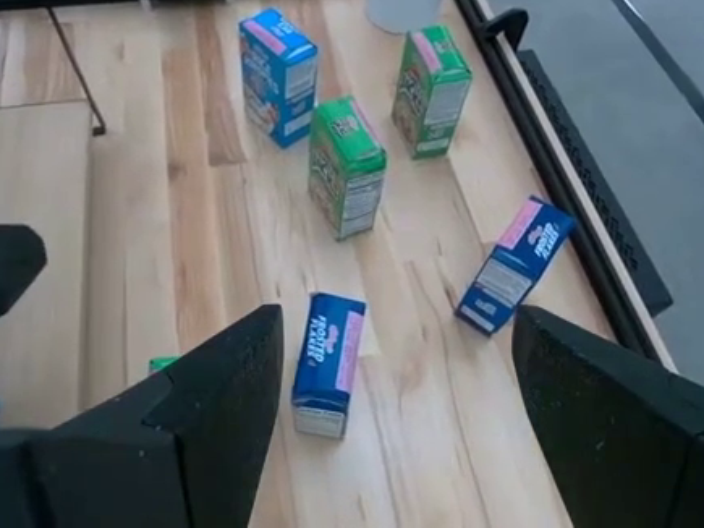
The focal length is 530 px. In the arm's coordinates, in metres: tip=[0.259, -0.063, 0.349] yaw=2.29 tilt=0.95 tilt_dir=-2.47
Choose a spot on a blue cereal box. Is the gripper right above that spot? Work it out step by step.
Blue cereal box: at (279, 52)
Spot straight below the gripper: (334, 521)
Error right in the image ≈ -0.069 m
Error up in the image ≈ 0.372 m
Image right, in the arm's axes = (cos(yaw), sin(yaw)) = (cos(2.29), sin(2.29)) = (-0.659, 0.752)
Image up, in the arm's axes = (-sin(yaw), cos(yaw)) = (-0.752, -0.659)
Move = error right * image right + error up * image up = -0.069 * (-0.659, 0.752) + 0.372 * (-0.752, -0.659) = (-0.234, -0.297) m
New position = tip + move = (0.259, -0.063) + (-0.234, -0.297) = (0.025, -0.360) m
Distance to move = sqrt((-0.234)^2 + (-0.297)^2) = 0.378 m
Lined up (within 0.02 m)? 0.378 >= 0.02, so no
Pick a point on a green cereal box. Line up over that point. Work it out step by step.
Green cereal box: at (434, 80)
Spot straight below the gripper: (334, 521)
Error right in the image ≈ 0.079 m
Error up in the image ≈ 0.357 m
Image right, in the arm's axes = (cos(yaw), sin(yaw)) = (cos(2.29), sin(2.29)) = (-0.659, 0.752)
Image up, in the arm's axes = (-sin(yaw), cos(yaw)) = (-0.752, -0.659)
Move = error right * image right + error up * image up = 0.079 * (-0.659, 0.752) + 0.357 * (-0.752, -0.659) = (-0.321, -0.176) m
New position = tip + move = (0.259, -0.063) + (-0.321, -0.176) = (-0.062, -0.239) m
Distance to move = sqrt((-0.321)^2 + (-0.176)^2) = 0.366 m
Lined up already (within 0.02 m)? 0.366 >= 0.02, so no
